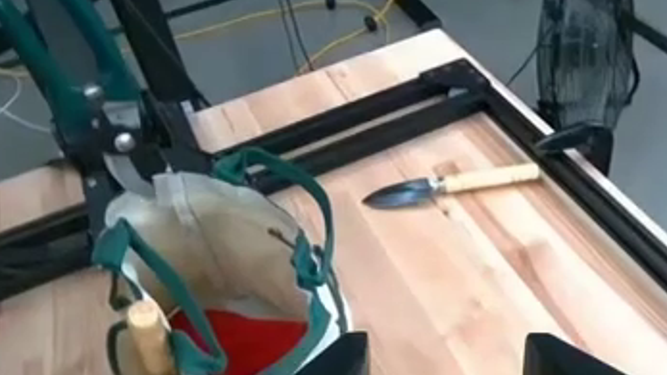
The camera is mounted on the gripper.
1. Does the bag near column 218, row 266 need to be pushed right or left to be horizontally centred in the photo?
right
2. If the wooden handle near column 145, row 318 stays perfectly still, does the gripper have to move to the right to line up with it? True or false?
false
